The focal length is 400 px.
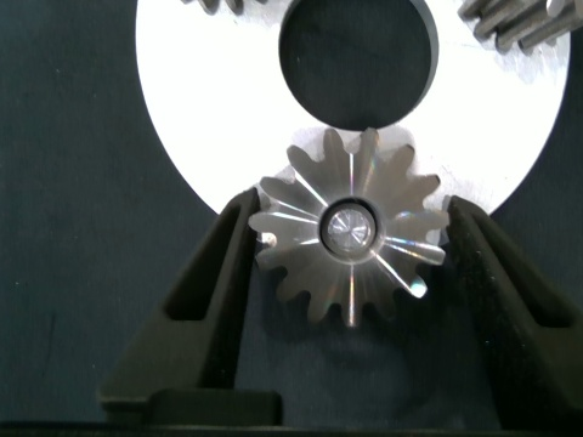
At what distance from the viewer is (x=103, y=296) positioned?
5.50 inches

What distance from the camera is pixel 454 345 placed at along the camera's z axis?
0.462 feet

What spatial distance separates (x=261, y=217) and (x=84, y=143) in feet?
0.232

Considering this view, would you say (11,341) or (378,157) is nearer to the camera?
(378,157)

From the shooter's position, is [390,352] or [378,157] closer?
[378,157]

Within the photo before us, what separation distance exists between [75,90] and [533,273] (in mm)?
143

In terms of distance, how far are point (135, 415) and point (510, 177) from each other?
0.416ft

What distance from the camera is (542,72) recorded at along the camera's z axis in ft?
0.404

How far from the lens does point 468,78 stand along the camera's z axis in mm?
122

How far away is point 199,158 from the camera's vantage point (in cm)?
12.9

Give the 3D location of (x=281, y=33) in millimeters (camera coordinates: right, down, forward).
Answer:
(-3, -59, 125)

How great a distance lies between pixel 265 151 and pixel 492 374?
8.7 cm

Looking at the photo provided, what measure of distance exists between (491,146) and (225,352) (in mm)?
105

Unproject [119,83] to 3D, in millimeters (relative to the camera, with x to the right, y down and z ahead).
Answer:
(-55, -44, 131)

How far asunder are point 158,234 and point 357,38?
9.3 cm

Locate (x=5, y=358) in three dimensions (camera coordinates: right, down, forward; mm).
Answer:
(-98, 48, 142)

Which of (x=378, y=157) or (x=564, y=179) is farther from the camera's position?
(x=564, y=179)

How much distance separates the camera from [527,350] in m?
0.071

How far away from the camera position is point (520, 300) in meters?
0.080

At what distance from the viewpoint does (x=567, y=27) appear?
101 millimetres

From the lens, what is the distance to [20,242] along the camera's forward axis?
138 millimetres
